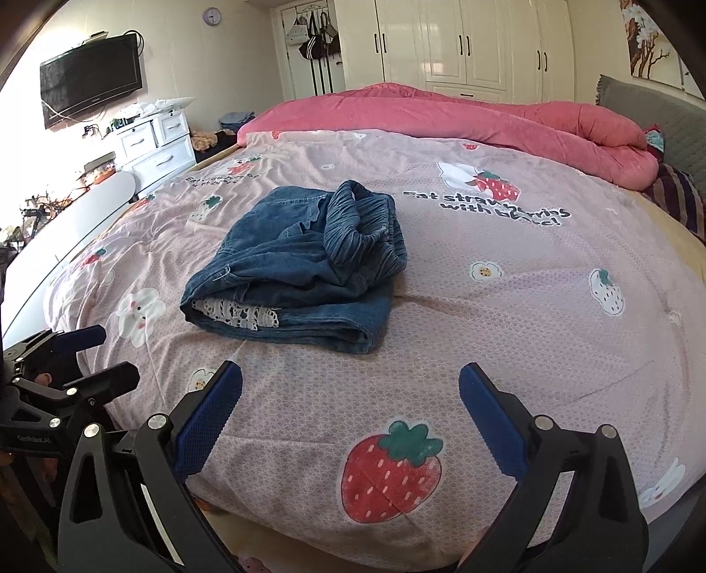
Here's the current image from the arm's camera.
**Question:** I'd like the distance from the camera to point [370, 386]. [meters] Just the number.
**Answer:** 0.170

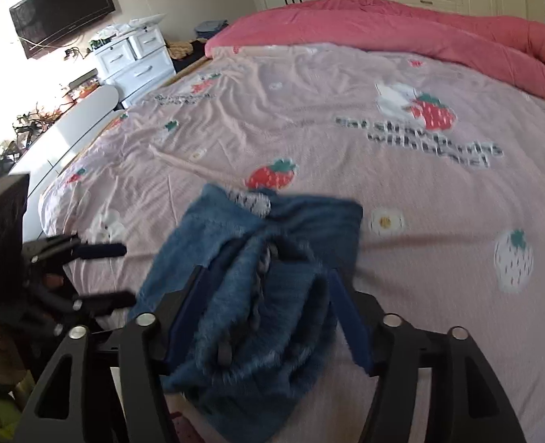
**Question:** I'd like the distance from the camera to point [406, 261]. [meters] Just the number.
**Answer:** 0.192

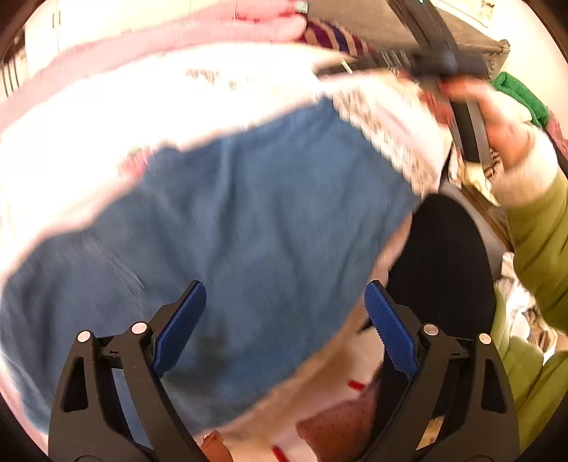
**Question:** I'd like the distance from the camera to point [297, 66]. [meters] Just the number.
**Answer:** 0.444

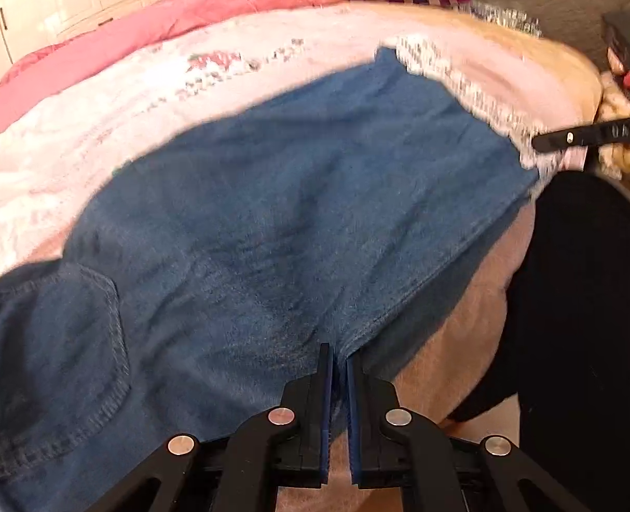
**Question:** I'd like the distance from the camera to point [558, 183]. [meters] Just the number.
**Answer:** 0.211

